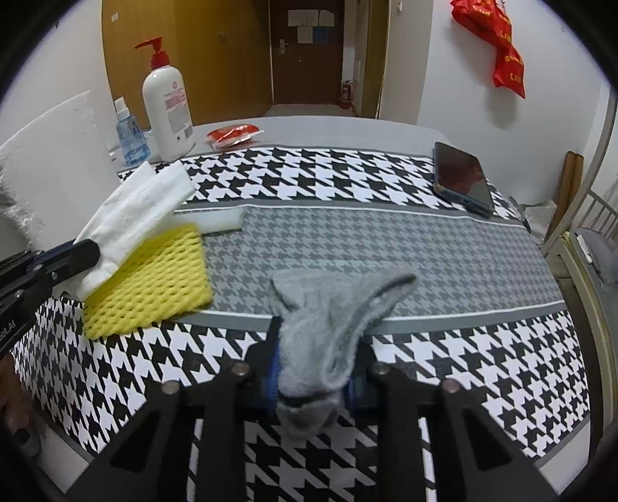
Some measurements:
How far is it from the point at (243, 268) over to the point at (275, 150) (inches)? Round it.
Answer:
7
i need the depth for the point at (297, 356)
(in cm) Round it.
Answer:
9
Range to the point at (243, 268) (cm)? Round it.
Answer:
16
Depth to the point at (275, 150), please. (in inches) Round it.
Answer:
11
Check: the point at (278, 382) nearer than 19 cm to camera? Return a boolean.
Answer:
true
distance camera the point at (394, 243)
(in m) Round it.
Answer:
0.17
